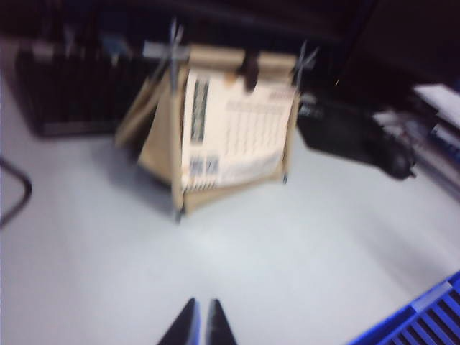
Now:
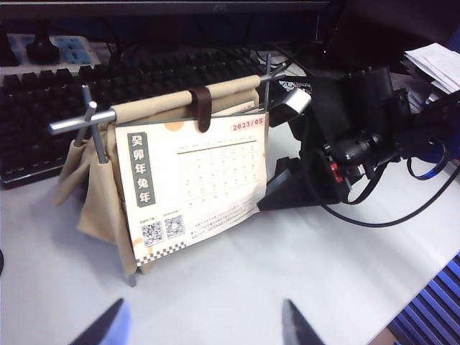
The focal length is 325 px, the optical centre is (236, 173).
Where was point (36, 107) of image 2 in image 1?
[78, 78]
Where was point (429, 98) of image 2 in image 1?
[434, 129]
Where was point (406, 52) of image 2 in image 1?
[413, 89]
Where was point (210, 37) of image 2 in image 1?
hidden
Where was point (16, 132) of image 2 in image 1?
[59, 93]
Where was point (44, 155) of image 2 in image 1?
[80, 115]
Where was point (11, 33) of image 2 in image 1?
[62, 23]
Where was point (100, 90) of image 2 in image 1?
[135, 76]
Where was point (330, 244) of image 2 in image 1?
[339, 234]
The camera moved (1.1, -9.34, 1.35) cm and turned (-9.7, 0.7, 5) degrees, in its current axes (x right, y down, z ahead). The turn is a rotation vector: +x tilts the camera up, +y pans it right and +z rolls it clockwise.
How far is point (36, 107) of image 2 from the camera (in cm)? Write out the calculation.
Match in image 1: (78, 78)
Lens distortion: small
Without the rotation = (78, 78) rotated by (9.7, -0.7, -5) degrees = (52, 30)
Shift in y = 30 − 107 = -77 px
Pixels from centre = 30 − 173 = -143 px
Depth = (focal length × move down − pixels from centre × move ahead) ÷ shift = (325 × (-9.34) − (-143) × 1.35) ÷ (-77) = (-3035.5 − (-193.05)) ÷ (-77) = -2842.45 ÷ (-77) = 36.9 cm
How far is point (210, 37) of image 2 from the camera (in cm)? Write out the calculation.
Match in image 1: hidden, so can't triangulate
Depth ≈ 60.2 cm
